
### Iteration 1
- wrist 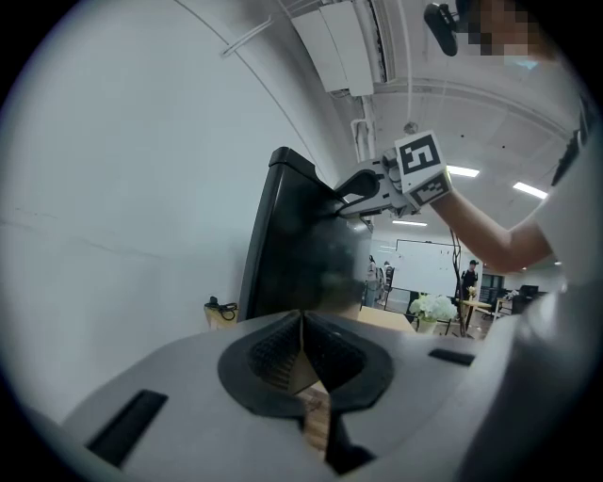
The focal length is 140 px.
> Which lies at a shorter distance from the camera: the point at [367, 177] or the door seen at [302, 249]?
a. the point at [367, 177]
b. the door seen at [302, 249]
b. the door seen at [302, 249]
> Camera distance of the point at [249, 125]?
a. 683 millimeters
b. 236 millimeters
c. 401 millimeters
a. 683 millimeters
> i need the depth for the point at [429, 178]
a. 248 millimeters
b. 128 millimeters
b. 128 millimeters
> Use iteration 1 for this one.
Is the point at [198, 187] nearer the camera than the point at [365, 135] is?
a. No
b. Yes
b. Yes

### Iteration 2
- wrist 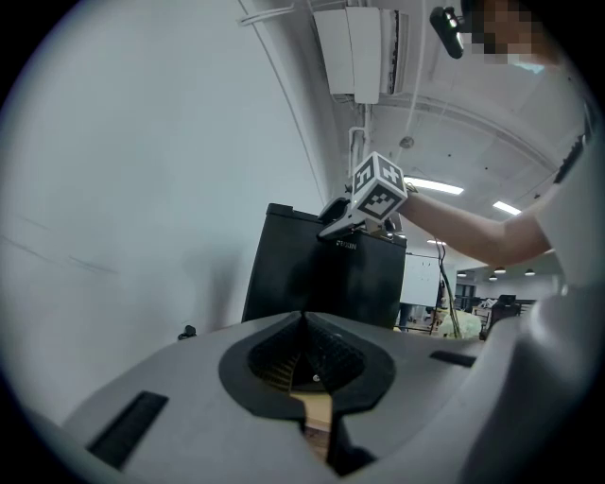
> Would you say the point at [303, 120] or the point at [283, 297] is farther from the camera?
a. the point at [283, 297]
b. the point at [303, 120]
b. the point at [303, 120]
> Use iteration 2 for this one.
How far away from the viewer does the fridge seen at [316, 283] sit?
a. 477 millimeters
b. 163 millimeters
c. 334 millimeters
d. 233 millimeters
c. 334 millimeters
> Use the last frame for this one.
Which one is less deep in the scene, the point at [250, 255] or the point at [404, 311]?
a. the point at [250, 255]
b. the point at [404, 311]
a. the point at [250, 255]
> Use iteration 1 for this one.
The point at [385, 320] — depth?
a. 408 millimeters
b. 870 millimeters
b. 870 millimeters
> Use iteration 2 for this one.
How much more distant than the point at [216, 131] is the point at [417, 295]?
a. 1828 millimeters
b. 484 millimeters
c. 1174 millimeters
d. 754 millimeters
a. 1828 millimeters
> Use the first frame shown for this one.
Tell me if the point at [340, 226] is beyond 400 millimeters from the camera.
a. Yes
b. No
b. No
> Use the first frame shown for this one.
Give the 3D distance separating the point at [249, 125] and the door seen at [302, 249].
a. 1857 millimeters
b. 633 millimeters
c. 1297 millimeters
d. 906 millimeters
d. 906 millimeters
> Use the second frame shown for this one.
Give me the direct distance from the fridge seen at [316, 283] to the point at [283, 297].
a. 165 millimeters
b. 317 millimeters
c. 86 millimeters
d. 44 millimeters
c. 86 millimeters
